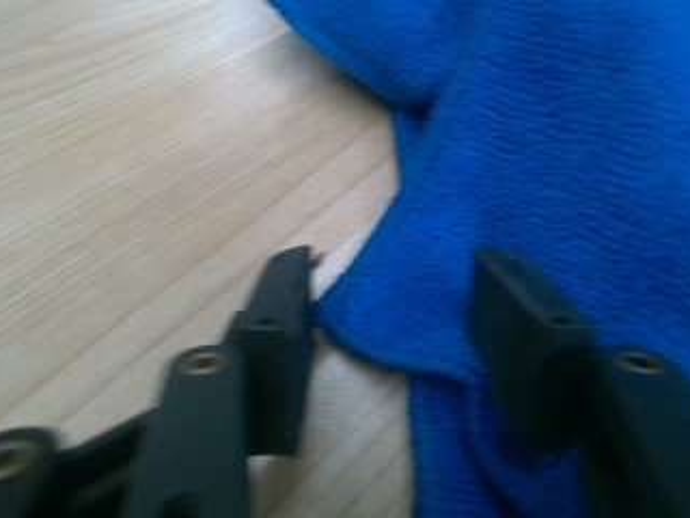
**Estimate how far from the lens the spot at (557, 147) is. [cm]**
10.1 centimeters

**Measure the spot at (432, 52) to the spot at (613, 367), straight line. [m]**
0.087 meters

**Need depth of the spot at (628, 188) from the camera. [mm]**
95 millimeters

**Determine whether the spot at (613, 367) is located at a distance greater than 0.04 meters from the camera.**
yes

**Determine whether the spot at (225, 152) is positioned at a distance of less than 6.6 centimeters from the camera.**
no

